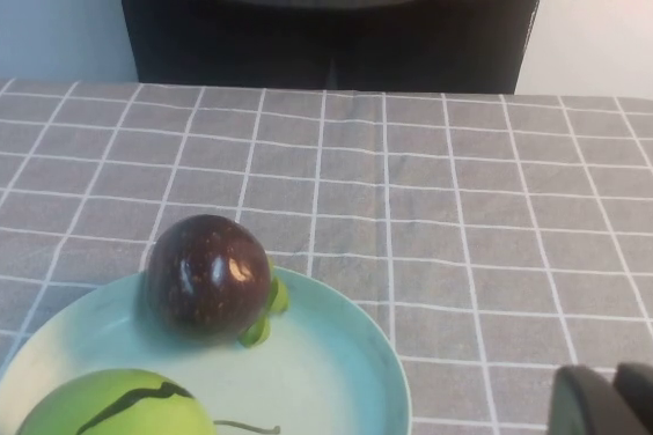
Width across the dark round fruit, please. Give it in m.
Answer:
about 0.062 m
